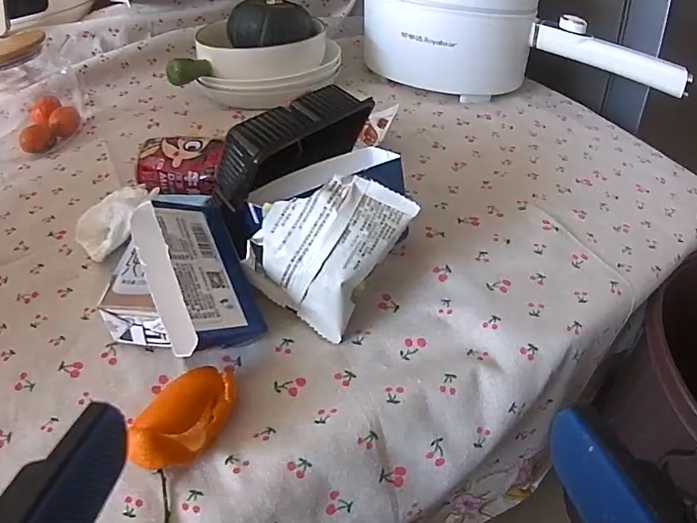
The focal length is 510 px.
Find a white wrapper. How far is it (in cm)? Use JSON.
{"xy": [339, 241], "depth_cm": 28.3}
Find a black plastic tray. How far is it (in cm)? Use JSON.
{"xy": [297, 143], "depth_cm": 29.8}
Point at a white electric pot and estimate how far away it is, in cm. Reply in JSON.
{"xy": [455, 16], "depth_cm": 50.2}
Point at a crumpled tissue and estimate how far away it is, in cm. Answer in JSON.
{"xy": [109, 221], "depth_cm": 33.7}
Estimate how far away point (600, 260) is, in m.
0.351
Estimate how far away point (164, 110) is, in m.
0.552
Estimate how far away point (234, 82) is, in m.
0.499
